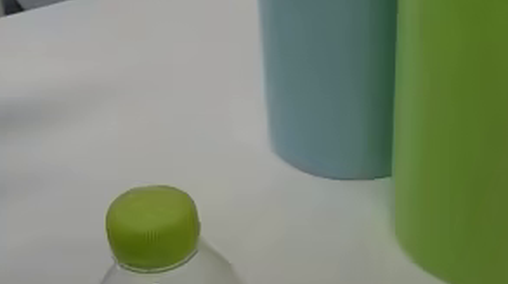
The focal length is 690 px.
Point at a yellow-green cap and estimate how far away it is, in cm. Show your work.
Pixel: (139, 227)
Opposite edges: (106, 228), (198, 228)
Span in pixels = 198 - 106 = 92 px
Physical span ≈ 3.0 cm
Depth = focal length · physical span / span in pixels = 690 · 3.0 / 92 = 22.5 cm
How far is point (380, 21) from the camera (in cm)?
48.3
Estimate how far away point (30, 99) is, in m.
0.750
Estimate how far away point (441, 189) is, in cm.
42.7
